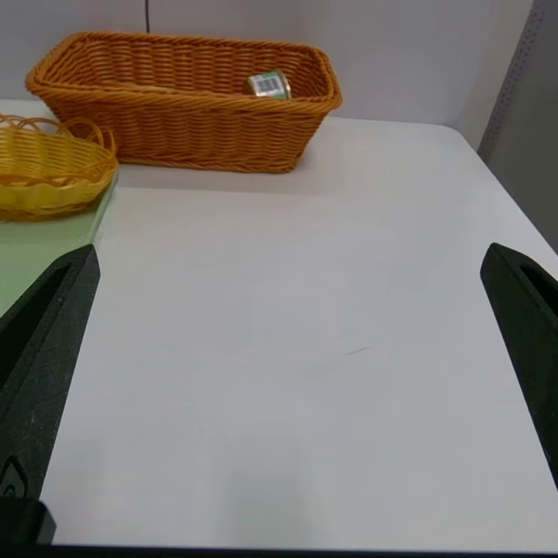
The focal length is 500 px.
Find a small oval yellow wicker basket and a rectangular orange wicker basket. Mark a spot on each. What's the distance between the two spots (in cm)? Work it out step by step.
Small oval yellow wicker basket: at (8, 166), depth ≈ 46.2 cm
Rectangular orange wicker basket: at (183, 98), depth ≈ 43.8 cm
Gap across the image ≈ 17.3 cm
Depth gap = 46.2 - 43.8 = 2.4 cm
Straight-line distance = √(gap across the image² + depth gap²) = √(17.3² + 2.4²) = 17.5 cm
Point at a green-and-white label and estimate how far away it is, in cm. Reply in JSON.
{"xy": [268, 83], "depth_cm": 52.4}
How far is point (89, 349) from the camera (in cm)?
32.4
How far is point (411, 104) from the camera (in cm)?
64.0
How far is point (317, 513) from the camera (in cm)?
25.0
